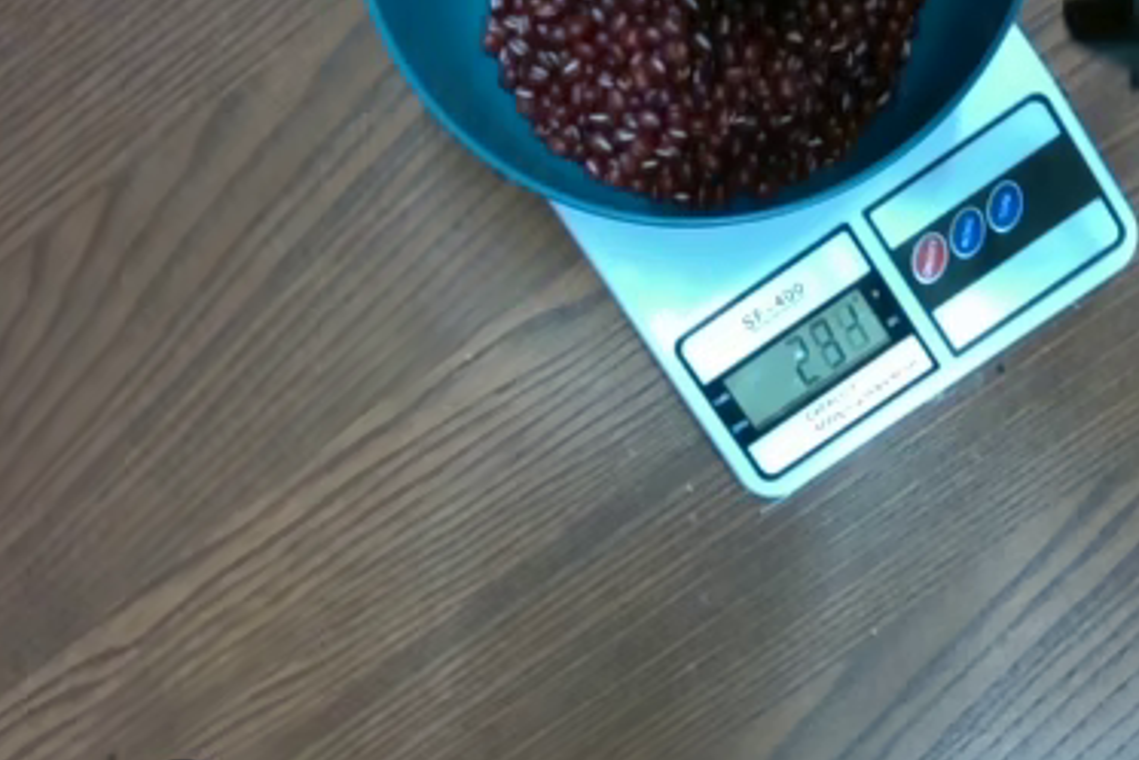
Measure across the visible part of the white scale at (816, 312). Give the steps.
Real size: about 15.4 cm
Opposite edges: (657, 362), (1061, 93)
Size in the image = sqrt((1061 - 657)^2 + (362 - 93)^2) = 485 px
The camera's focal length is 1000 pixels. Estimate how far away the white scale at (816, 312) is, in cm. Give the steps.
Distance from the camera = focal length * real size / size in the image = 1000 * 15.4 / 485 = 31.8 cm
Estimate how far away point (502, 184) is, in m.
0.341
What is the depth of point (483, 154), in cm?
23.8
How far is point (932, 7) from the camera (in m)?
0.284
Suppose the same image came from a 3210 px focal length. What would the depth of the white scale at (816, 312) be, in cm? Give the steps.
Distance from the camera = focal length * real size / size in the image = 3210 * 15.4 / 485 = 101.9 cm
